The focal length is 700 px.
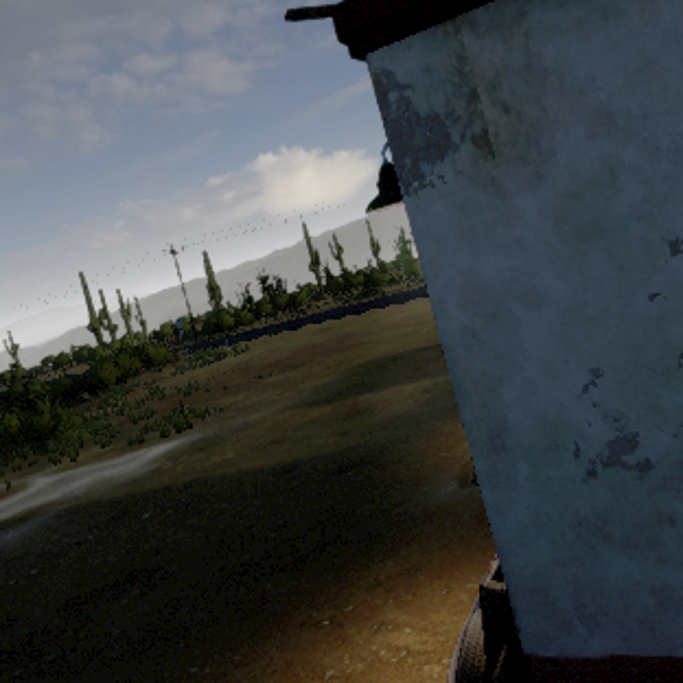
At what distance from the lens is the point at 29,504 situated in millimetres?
17196

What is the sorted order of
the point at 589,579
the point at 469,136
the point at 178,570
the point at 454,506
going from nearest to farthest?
the point at 469,136 < the point at 589,579 < the point at 454,506 < the point at 178,570

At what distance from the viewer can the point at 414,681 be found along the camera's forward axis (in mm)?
5337

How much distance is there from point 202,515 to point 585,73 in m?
10.1

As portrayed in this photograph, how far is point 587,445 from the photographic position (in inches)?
133

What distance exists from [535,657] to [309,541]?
17.8ft

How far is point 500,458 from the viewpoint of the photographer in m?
3.58

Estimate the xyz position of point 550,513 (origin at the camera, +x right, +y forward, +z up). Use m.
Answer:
(1.03, 3.53, -0.83)

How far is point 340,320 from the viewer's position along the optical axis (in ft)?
127

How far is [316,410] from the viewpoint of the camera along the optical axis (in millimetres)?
17464

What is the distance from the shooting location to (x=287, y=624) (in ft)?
22.7

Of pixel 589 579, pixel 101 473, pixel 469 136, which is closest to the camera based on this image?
pixel 469 136

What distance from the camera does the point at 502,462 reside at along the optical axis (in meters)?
3.58

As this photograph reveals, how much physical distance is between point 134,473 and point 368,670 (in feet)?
40.2

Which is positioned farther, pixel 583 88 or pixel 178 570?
pixel 178 570

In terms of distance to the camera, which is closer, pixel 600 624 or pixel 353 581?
pixel 600 624

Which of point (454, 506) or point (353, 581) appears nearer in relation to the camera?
point (353, 581)

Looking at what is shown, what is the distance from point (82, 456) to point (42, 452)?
3692mm

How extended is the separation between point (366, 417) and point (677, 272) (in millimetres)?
12495

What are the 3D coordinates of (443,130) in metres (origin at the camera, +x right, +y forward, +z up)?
(0.49, 3.32, 1.03)

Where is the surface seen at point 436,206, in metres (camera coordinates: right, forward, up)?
(0.47, 3.42, 0.67)

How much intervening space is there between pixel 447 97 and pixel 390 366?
17716 mm

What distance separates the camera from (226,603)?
7.89 m
